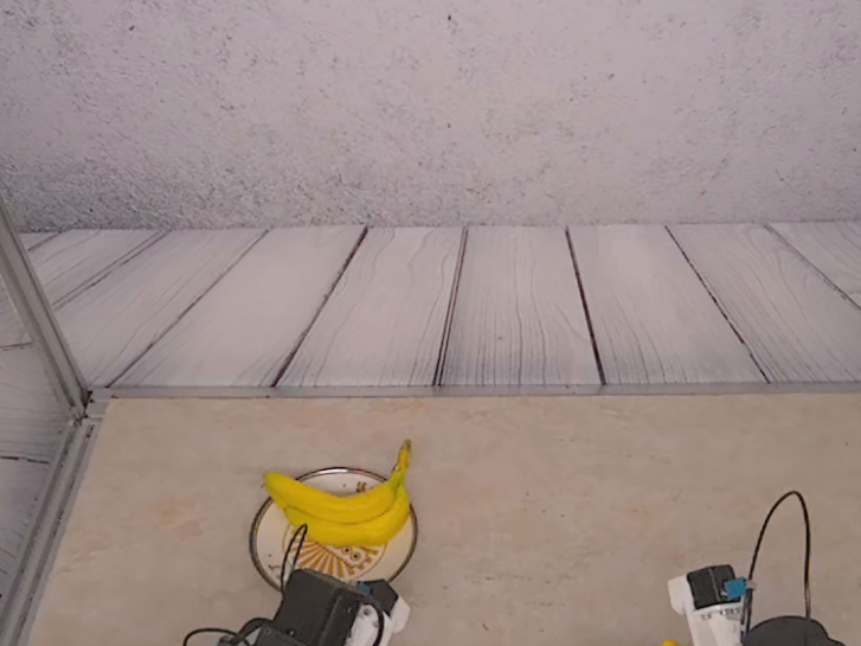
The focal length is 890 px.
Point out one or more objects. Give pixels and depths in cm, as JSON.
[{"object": "yellow banana bunch", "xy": [359, 518], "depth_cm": 104.1}]
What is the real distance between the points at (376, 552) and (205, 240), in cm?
43.5
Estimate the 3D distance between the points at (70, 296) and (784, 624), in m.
0.952
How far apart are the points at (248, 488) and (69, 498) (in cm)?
23.8
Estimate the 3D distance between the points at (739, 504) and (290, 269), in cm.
63.5
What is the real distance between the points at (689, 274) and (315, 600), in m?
0.689
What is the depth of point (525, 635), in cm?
99.2
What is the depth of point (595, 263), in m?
1.122
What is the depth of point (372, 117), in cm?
98.0
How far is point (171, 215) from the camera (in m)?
1.071
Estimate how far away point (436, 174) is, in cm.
103.3
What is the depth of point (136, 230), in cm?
107.8
